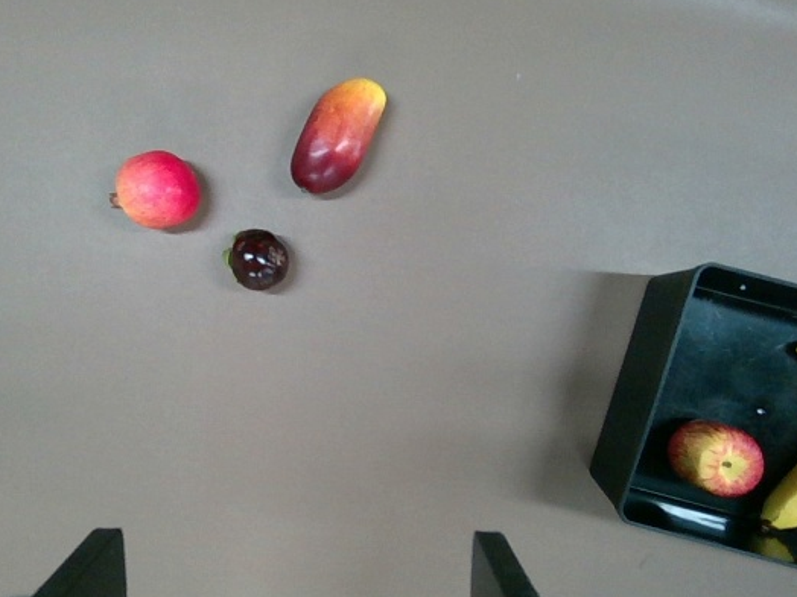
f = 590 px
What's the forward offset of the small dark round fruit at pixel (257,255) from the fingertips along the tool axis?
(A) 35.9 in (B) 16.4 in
B
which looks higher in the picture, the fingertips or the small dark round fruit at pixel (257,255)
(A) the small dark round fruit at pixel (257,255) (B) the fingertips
A
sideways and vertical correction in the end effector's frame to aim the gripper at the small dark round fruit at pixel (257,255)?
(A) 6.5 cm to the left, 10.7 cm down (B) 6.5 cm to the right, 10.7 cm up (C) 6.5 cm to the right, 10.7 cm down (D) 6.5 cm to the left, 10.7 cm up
D
